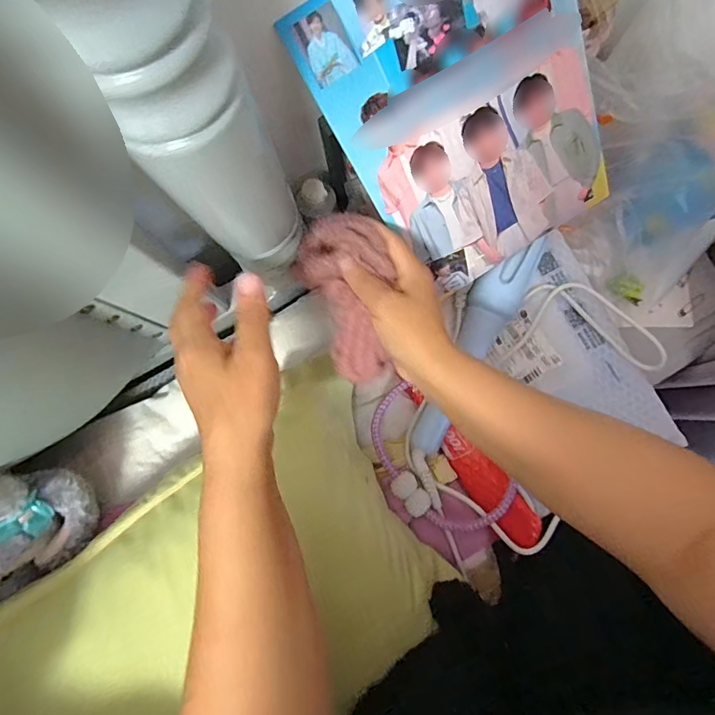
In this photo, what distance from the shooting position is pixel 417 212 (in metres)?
0.40

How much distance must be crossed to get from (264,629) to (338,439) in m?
0.17

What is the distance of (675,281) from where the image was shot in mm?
542

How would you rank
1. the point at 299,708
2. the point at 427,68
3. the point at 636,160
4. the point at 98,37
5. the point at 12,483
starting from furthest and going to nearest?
1. the point at 636,160
2. the point at 12,483
3. the point at 427,68
4. the point at 299,708
5. the point at 98,37

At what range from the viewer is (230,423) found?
0.28 m

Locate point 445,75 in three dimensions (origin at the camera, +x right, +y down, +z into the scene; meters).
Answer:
(0.067, -0.214, 0.326)

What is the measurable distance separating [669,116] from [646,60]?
0.191 ft

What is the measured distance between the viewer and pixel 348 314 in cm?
38.6

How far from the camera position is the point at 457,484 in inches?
20.52

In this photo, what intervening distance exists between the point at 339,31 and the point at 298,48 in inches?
1.21

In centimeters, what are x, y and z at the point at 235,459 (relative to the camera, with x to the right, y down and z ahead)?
(-7.1, 5.8, 28.2)

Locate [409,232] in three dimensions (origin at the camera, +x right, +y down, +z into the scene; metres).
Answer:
(0.048, -0.114, 0.404)

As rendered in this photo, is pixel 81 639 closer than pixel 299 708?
No

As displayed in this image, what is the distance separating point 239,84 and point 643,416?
1.634 ft

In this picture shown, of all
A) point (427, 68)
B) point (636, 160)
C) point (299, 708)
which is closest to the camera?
point (299, 708)

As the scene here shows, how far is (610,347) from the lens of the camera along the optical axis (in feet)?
1.64

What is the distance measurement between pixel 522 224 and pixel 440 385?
0.634 feet

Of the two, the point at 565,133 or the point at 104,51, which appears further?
the point at 565,133

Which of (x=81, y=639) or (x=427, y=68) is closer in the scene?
(x=427, y=68)

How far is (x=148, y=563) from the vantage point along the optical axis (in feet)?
1.33

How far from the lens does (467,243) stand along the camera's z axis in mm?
426

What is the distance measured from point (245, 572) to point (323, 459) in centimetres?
14.0

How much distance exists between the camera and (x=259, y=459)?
0.946 ft
